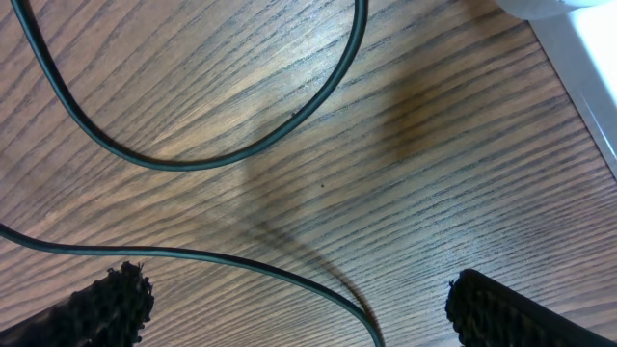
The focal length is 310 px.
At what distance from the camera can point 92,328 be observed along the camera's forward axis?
7.3cm

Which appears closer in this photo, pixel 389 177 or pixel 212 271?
pixel 389 177

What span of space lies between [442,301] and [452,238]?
0.117 feet

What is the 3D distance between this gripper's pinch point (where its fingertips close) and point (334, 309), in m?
0.087

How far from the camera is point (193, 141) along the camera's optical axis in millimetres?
153

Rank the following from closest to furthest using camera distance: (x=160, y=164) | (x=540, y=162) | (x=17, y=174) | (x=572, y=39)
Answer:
(x=572, y=39)
(x=540, y=162)
(x=160, y=164)
(x=17, y=174)

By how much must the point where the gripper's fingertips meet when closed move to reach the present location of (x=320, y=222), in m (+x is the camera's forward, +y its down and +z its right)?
(0.059, -0.010, 0.008)

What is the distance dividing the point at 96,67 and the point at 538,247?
0.727 feet

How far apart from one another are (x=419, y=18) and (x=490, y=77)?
0.036m

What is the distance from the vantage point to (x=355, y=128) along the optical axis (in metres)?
0.137

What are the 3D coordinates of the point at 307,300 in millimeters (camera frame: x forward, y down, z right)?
(171, 70, 1)

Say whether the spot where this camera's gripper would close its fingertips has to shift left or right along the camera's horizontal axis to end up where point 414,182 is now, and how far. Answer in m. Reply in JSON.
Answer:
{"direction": "right", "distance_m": 0.049}

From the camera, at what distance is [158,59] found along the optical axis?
14.3 cm

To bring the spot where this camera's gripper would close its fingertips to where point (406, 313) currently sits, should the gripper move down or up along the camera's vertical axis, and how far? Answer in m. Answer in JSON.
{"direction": "down", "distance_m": 0.039}

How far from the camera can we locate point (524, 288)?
0.146 metres

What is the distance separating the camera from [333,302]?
0.168 m

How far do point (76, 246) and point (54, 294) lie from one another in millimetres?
96

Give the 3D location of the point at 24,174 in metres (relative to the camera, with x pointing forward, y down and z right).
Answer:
(0.179, 0.002, -0.162)

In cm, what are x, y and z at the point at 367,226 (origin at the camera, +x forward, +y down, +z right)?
(15.1, 2.6, 3.0)

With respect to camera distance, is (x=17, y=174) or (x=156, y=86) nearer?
(x=156, y=86)

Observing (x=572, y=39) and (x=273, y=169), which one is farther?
(x=273, y=169)

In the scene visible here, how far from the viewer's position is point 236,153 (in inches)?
5.93

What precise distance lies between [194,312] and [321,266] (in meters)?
0.089

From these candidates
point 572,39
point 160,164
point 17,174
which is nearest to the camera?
point 572,39

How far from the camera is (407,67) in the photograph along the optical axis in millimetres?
125

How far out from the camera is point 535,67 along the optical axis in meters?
0.117

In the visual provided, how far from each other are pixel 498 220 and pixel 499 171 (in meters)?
0.023
